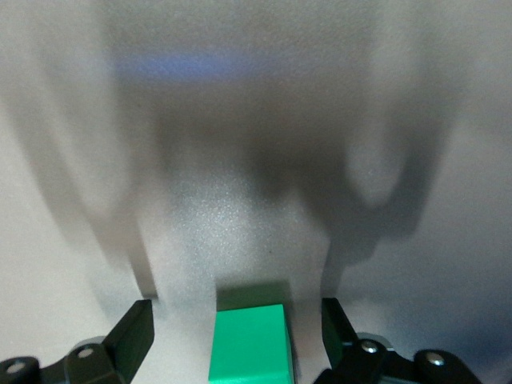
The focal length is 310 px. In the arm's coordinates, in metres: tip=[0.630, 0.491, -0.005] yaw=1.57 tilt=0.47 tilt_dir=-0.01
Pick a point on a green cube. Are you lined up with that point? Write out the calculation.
Green cube: at (251, 351)
Spot straight below the gripper: (237, 305)
Offset right in the picture ≈ 0.007 m
Offset up in the picture ≈ 0.004 m
Picture right, in the arm's axes = (cos(yaw), sin(yaw)) = (cos(1.57), sin(1.57)) = (0.001, 1.000)
Picture up, in the arm's axes = (-sin(yaw), cos(yaw)) = (-1.000, 0.001)
Move = offset right × picture right + offset up × picture up = 0.007 × (0.001, 1.000) + 0.004 × (-1.000, 0.001) = (-0.004, 0.007) m
Target = tip + move = (0.630, 0.491) + (-0.004, 0.007) = (0.626, 0.498) m
Length of the move = √((-0.004)² + 0.007²) = 0.008 m
Lined up (within 0.02 m)? 0.008 < 0.02, so yes
